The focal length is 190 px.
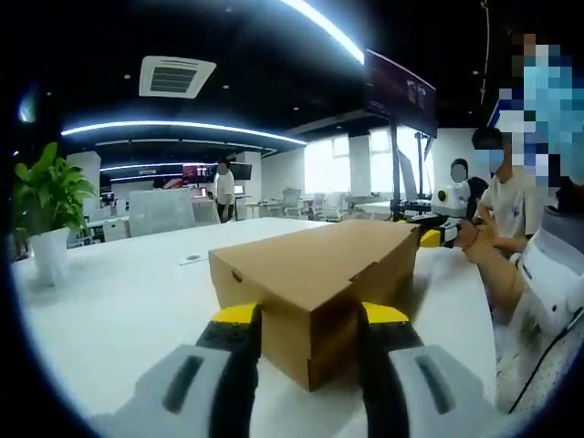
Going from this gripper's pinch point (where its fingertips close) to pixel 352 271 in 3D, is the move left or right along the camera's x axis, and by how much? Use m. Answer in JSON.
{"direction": "right", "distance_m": 0.035}

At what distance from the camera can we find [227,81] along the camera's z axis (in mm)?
2172

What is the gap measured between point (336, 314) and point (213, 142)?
5.60 metres

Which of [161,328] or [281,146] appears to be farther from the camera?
[281,146]

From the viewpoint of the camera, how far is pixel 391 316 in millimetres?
87

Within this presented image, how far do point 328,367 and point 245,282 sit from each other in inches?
3.56

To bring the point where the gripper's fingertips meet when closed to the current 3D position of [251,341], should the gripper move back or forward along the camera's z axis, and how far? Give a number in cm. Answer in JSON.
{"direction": "back", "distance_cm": 5.1}

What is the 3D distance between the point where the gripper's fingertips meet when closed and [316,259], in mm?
37

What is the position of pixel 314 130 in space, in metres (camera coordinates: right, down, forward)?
(0.244, -2.445, 4.782)

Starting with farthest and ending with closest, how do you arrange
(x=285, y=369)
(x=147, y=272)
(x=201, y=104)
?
(x=201, y=104)
(x=147, y=272)
(x=285, y=369)

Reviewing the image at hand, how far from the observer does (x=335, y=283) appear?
4.42 inches

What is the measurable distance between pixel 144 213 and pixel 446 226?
132.2 cm

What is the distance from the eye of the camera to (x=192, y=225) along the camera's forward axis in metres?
1.07

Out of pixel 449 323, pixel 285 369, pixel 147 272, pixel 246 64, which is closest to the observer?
pixel 285 369

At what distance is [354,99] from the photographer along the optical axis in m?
3.19

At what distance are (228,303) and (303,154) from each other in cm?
573.1

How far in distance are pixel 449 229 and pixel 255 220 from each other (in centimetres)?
103.9

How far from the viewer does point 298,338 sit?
0.10m

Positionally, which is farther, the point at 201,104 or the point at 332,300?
the point at 201,104

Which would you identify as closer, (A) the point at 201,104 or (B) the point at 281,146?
(A) the point at 201,104

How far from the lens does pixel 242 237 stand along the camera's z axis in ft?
2.21

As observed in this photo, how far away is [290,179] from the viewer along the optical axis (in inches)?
227.61

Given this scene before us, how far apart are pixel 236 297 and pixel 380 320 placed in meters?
0.12

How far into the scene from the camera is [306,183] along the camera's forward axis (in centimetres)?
563.6

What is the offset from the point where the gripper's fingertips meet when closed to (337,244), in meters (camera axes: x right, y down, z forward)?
(0.035, -0.027, 0.069)

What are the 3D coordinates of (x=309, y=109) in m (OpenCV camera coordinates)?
(0.096, -2.392, 3.626)

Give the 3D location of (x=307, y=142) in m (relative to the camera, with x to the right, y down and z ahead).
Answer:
(0.079, -2.346, 5.396)
